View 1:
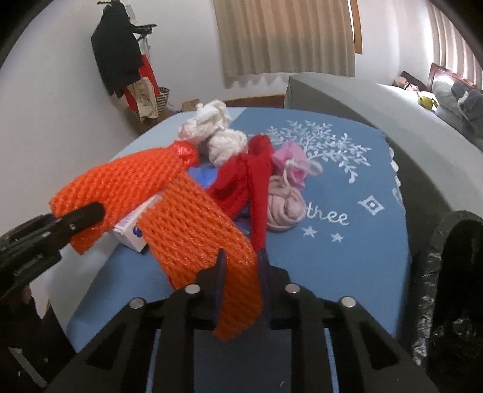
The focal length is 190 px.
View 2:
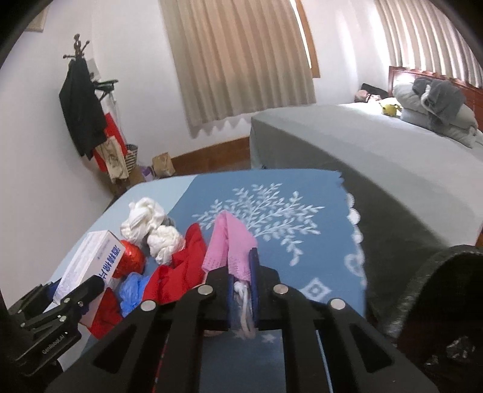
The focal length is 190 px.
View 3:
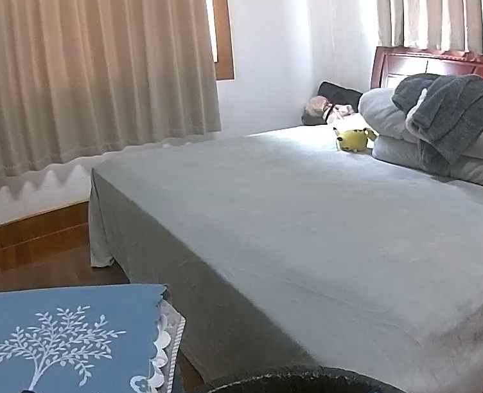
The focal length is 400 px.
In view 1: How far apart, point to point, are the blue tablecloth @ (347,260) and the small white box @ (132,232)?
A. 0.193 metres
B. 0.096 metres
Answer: A
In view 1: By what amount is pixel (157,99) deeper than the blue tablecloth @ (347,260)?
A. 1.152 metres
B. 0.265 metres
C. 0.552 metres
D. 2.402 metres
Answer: A
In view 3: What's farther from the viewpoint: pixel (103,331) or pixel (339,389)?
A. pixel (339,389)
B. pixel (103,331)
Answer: B
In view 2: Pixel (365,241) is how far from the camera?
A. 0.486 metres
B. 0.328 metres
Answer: A
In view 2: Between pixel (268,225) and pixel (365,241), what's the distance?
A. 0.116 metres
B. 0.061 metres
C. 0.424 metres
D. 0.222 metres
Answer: C
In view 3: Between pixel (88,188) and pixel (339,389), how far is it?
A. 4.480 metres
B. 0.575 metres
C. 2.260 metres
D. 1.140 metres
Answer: C
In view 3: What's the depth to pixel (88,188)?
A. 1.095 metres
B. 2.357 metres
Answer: B
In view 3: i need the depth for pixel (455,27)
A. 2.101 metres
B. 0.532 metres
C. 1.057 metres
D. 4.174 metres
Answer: A
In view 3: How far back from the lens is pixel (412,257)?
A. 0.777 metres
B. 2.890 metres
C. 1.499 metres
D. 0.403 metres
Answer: A
